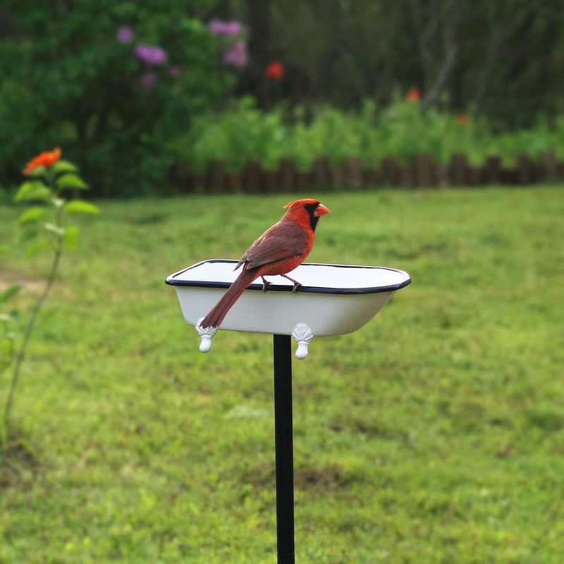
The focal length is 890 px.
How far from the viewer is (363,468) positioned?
391cm

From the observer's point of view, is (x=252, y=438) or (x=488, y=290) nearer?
(x=252, y=438)

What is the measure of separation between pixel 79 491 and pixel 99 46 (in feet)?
20.2

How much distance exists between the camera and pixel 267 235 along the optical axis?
2289 mm

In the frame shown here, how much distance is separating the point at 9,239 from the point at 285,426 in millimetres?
5313

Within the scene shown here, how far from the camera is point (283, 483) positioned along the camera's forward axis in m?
2.39

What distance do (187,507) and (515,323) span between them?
2730 mm

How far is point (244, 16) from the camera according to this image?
1500cm

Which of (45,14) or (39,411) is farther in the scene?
(45,14)

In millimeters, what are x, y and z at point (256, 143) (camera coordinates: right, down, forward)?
(-288, -1551, 9953)

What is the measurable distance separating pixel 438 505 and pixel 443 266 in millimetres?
2969

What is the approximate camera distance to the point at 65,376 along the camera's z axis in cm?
474

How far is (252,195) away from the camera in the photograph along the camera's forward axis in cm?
921

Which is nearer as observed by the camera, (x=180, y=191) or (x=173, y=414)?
(x=173, y=414)

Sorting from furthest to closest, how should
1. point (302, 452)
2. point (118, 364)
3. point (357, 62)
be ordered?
1. point (357, 62)
2. point (118, 364)
3. point (302, 452)

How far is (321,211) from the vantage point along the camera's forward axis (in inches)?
93.4

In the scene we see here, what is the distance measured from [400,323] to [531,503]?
6.05 feet

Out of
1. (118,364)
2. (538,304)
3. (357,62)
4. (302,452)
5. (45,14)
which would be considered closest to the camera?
(302,452)

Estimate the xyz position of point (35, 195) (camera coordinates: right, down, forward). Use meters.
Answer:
(-1.08, -0.38, 3.89)

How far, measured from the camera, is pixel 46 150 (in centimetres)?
904

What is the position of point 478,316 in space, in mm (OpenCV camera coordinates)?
(1236, 220, 5594)

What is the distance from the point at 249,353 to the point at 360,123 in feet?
20.2

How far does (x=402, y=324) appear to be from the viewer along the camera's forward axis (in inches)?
214
